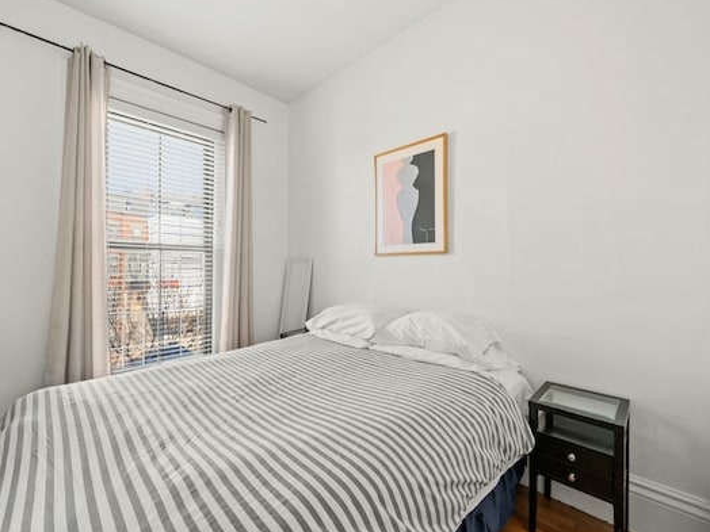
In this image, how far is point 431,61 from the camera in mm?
2306

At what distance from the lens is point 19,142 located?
1941 millimetres

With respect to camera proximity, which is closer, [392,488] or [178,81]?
[392,488]

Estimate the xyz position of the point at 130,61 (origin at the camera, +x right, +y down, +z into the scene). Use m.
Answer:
(-1.68, -1.53, 2.37)

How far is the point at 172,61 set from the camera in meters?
2.59

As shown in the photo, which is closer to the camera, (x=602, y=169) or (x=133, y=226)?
(x=602, y=169)

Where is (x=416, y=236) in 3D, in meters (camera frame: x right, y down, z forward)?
(0.43, -0.22, 2.36)

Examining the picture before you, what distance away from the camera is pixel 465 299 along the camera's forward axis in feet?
7.01

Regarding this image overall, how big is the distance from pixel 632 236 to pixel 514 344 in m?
0.78

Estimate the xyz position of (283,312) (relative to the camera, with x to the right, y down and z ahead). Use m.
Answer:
(-0.73, 0.46, 3.32)

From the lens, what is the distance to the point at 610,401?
160cm

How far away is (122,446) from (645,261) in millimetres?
2193

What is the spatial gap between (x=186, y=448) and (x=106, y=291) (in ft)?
5.78

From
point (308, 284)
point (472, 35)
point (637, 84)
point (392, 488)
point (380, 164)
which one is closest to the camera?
point (392, 488)

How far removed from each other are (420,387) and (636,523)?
121cm

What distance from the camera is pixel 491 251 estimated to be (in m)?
2.03

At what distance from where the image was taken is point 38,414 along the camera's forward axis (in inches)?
45.7

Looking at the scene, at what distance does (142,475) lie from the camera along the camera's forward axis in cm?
84

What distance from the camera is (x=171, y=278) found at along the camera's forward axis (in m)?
2.65

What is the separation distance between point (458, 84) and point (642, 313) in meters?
1.67

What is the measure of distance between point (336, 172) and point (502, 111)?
1.44m

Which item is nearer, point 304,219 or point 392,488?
point 392,488

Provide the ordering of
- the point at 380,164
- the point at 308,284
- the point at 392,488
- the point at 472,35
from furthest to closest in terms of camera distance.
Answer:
the point at 308,284, the point at 380,164, the point at 472,35, the point at 392,488
